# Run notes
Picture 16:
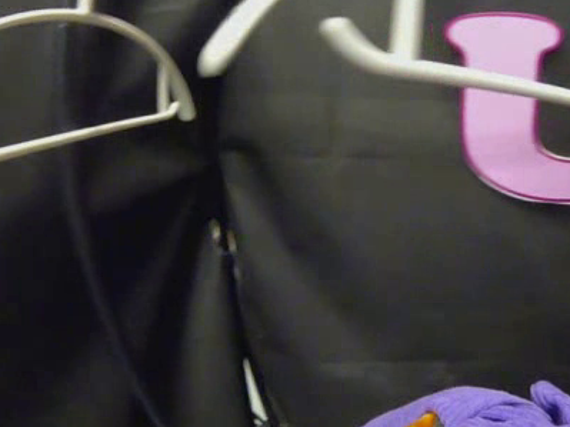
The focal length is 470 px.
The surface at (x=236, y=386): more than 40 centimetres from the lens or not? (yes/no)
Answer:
Yes.
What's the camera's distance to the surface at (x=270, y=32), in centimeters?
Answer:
The camera is 59.8 centimetres from the surface at (x=270, y=32).
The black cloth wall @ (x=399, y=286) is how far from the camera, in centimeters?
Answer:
Maybe 61.7 centimetres.
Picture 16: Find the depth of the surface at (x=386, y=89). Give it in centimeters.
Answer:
Somewhere near 56.5 centimetres.
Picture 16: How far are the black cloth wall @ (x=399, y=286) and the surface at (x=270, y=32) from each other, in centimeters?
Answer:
I'd say 44.4 centimetres.
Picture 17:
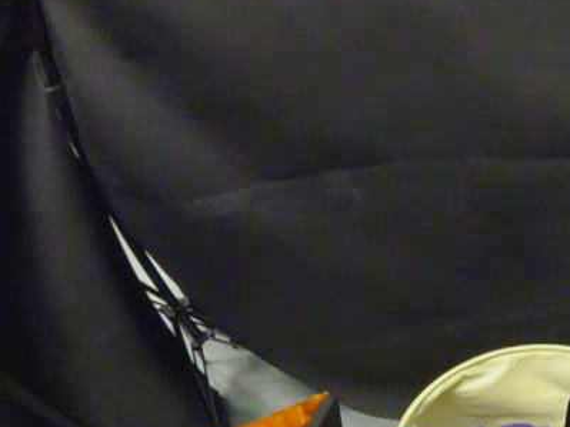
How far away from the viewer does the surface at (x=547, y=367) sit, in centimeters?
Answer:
The surface at (x=547, y=367) sits about 49.6 centimetres away.
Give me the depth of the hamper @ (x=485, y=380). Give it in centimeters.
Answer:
Around 51.4 centimetres.
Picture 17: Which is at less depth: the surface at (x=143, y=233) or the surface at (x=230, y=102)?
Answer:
The surface at (x=230, y=102) is closer.
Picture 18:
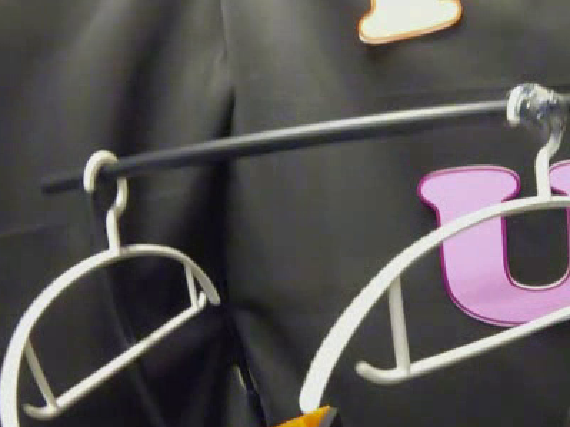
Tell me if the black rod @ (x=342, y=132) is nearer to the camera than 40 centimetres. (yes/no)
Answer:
Yes.
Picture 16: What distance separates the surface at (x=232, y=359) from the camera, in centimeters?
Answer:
Around 70.2 centimetres.
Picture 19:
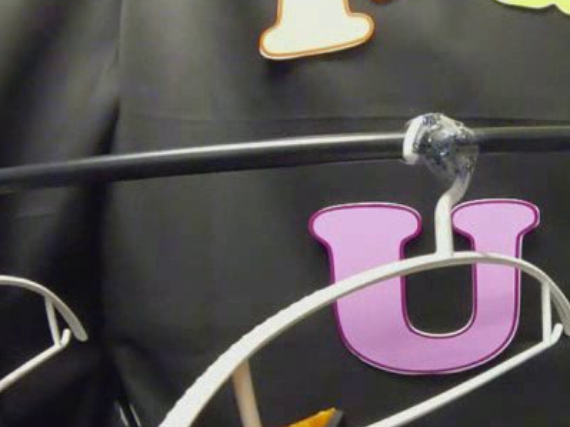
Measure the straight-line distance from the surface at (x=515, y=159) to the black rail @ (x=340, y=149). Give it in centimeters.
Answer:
Estimated: 40.6 centimetres.
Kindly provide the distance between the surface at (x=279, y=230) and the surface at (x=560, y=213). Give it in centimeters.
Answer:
Best guess: 38.4 centimetres.
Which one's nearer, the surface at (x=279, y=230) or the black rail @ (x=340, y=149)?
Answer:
Should be the black rail @ (x=340, y=149).
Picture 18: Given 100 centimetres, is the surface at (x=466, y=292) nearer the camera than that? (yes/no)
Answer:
Yes.
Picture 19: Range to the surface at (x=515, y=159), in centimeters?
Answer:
About 54.1 centimetres from the camera.
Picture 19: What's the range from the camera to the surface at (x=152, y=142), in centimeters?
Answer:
Looks like 63.4 centimetres.
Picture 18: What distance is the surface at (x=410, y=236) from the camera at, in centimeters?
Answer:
63.7 centimetres or so.
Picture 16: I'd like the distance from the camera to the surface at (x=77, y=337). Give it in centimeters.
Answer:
Roughly 49.7 centimetres from the viewpoint.
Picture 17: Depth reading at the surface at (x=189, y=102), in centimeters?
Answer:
I'd estimate 47.8 centimetres.
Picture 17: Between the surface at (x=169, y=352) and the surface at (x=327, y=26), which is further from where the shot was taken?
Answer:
That's the surface at (x=169, y=352).
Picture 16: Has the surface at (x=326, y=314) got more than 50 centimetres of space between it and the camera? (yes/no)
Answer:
Yes.
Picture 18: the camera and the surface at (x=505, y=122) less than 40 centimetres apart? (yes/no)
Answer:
Yes.
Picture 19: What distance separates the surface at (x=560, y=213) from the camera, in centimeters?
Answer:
Roughly 53.0 centimetres.
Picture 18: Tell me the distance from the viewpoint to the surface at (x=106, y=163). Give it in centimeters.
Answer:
I'd say 34.7 centimetres.
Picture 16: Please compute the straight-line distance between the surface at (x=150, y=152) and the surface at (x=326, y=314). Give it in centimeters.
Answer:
I'd say 35.7 centimetres.
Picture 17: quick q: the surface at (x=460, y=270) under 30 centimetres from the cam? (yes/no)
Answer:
No.
